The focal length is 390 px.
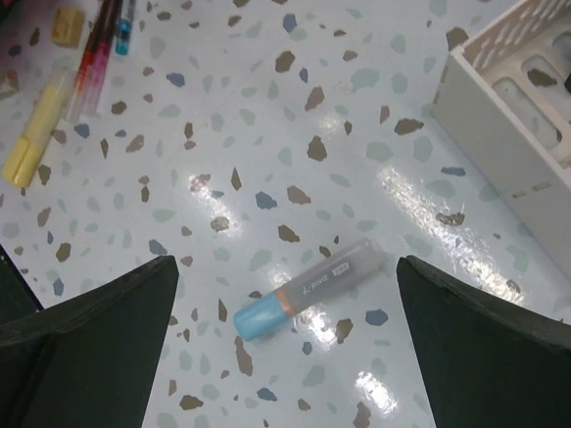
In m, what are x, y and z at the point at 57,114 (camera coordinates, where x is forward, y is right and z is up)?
(0.361, -0.214, 0.094)

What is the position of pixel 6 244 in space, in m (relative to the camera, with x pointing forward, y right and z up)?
(0.368, -0.268, -0.029)

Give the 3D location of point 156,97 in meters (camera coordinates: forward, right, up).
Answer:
(0.338, -0.113, 0.102)

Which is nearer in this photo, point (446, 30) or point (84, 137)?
point (446, 30)

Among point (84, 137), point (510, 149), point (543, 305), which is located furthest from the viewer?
point (84, 137)

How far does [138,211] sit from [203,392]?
0.160 m

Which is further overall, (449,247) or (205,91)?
(205,91)

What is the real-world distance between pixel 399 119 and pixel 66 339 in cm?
26.2

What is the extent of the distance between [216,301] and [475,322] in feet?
0.813

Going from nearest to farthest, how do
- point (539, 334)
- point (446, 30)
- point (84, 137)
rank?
point (539, 334), point (446, 30), point (84, 137)

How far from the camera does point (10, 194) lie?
0.371 m

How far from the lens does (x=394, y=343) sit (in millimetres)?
274

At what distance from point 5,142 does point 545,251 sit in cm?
47.6

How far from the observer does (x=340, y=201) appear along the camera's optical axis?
0.955 ft

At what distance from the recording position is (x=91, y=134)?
1.157 ft

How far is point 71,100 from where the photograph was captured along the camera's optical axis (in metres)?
0.361

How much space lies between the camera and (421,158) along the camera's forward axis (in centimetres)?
27.9

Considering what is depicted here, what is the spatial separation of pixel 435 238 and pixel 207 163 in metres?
0.188

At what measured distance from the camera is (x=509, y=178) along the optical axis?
23.1cm

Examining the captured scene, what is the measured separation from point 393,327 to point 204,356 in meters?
0.151

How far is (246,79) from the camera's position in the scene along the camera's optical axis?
1.042ft

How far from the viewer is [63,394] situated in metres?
0.076

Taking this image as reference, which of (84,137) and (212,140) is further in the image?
(84,137)
